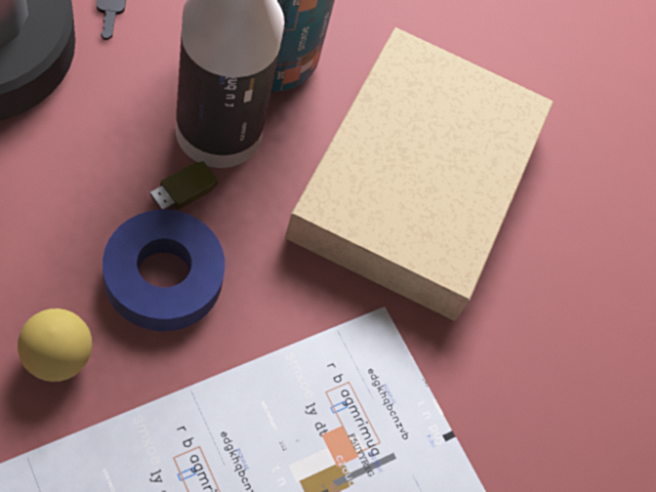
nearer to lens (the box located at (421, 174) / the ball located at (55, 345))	the ball
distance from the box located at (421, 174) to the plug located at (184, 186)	6 in
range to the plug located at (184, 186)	24 in
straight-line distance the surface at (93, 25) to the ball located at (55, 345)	10 in
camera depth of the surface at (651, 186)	27 in
